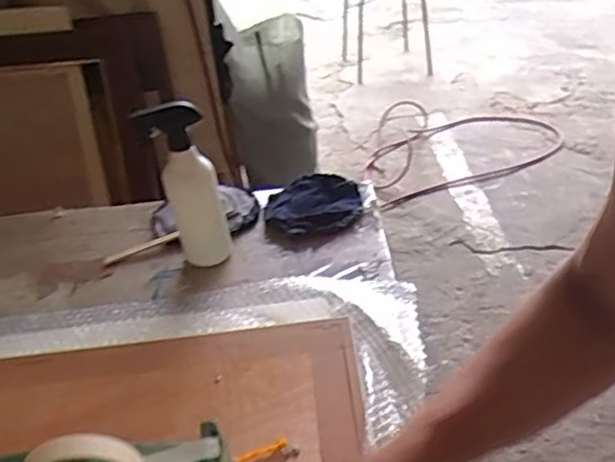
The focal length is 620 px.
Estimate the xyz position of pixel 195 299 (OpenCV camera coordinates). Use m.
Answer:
(-0.152, 0.095, 0.851)

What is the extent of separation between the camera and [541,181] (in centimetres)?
256.4

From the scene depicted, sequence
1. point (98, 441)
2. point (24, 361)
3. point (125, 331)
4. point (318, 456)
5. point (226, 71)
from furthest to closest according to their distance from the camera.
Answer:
point (226, 71), point (125, 331), point (24, 361), point (318, 456), point (98, 441)

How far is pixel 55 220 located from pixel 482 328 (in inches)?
51.86

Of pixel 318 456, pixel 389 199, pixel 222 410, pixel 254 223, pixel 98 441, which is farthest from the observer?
pixel 389 199

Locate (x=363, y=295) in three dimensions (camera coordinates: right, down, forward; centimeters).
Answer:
(7.5, 8.8, 82.2)

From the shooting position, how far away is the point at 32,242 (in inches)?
40.95

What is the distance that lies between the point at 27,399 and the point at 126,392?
114 mm

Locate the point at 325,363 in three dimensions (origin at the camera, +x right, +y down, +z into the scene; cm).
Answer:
(2.0, 14.7, 67.6)

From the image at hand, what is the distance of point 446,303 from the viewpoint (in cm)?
198.1

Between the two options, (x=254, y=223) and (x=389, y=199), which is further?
(x=389, y=199)

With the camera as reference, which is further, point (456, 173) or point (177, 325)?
point (456, 173)

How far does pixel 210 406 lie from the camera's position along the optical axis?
0.648 metres

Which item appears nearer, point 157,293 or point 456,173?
point 157,293

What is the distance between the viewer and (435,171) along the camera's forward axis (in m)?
2.714

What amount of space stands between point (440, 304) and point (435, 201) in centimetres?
69.0

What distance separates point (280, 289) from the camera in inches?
32.70

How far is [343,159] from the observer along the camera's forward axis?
115.98 inches

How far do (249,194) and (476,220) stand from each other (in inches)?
60.62

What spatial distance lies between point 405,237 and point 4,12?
1447mm

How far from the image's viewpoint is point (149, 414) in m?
0.639

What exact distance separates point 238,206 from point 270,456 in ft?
1.772

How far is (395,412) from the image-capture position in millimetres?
615
